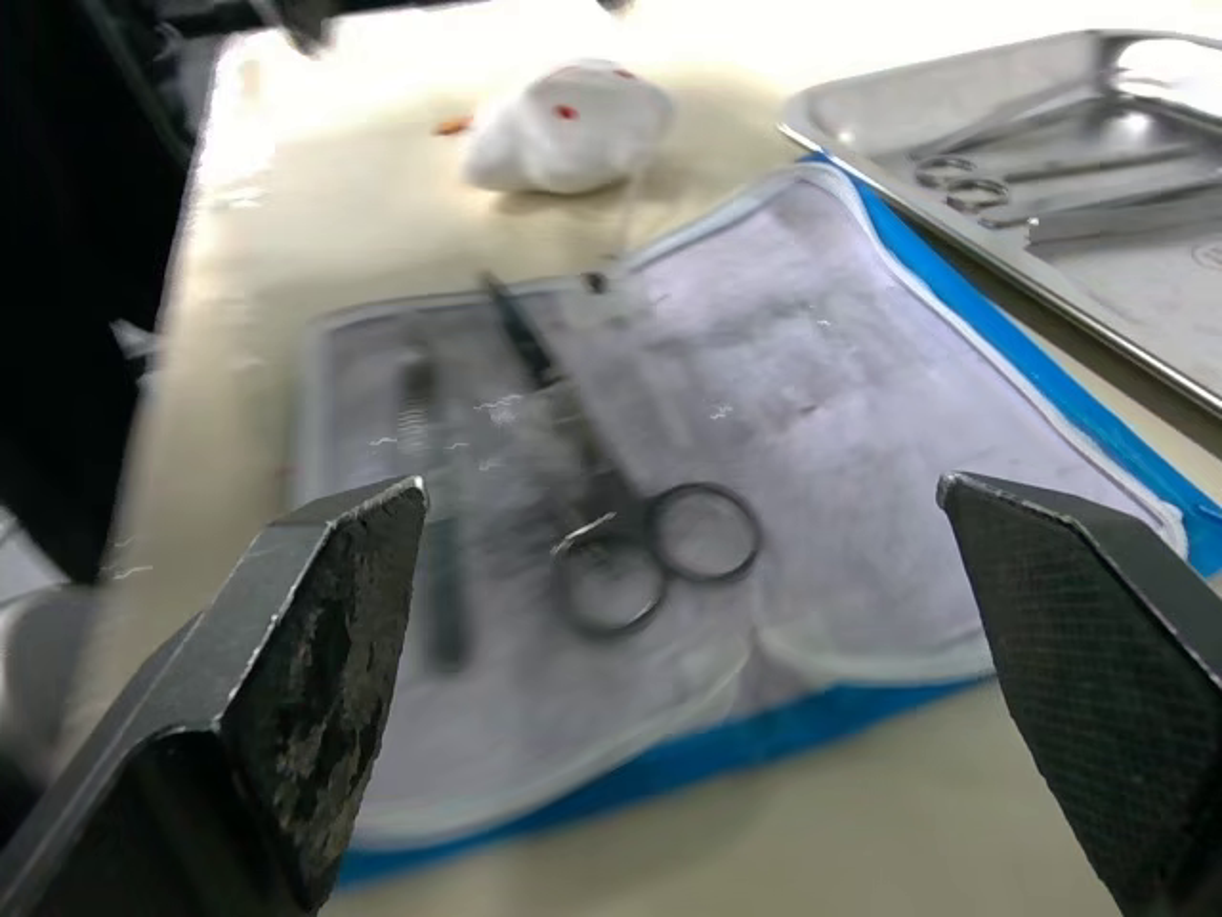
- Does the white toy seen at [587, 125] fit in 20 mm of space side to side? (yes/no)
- no
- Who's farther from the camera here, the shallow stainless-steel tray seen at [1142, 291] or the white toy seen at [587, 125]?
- That's the white toy.
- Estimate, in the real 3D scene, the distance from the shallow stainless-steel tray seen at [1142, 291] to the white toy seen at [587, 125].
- Looks like 7.4 in.
